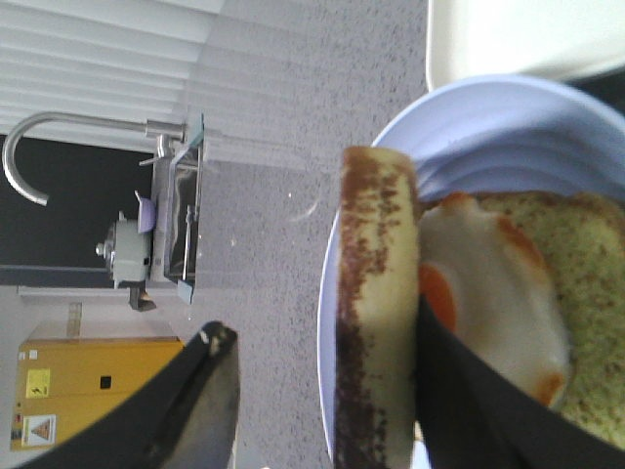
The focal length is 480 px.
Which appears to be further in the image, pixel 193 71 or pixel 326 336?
pixel 193 71

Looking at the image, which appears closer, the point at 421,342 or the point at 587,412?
the point at 421,342

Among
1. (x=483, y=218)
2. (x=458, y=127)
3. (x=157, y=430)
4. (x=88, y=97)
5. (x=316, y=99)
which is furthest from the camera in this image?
(x=88, y=97)

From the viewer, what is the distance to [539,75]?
18.6 centimetres

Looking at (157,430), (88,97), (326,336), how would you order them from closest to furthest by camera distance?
(157,430), (326,336), (88,97)

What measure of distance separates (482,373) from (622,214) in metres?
0.078

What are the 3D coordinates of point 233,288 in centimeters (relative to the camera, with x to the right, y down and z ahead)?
(-9.7, 8.4, 61.9)

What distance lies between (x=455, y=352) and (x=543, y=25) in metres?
0.151

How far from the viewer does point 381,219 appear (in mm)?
105

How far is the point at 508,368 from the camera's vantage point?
15.1 centimetres

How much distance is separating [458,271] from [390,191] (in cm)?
8.2

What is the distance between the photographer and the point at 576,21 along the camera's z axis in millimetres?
172

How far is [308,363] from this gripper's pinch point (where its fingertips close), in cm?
27.8

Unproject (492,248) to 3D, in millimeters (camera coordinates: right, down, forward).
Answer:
(62, 9, 163)

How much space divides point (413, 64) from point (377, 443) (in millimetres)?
229

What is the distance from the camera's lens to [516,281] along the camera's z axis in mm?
152

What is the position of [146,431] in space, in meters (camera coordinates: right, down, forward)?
(-0.024, 0.030, 0.071)

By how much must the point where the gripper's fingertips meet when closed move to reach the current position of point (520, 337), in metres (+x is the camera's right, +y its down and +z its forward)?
(0.062, 0.003, 0.032)

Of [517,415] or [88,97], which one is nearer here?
[517,415]

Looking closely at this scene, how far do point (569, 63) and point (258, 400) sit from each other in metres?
0.420

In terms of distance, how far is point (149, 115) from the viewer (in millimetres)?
1448

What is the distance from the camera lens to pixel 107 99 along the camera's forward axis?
51.63 inches

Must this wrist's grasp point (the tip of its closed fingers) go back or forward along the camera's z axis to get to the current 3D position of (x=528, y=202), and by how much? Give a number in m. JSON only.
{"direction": "forward", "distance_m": 0.042}

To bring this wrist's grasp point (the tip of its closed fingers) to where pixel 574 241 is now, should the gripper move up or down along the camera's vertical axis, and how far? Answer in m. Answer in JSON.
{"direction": "up", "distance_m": 0.026}

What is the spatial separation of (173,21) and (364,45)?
0.691 m

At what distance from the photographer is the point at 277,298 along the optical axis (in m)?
0.461

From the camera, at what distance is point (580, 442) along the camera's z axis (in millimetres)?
64
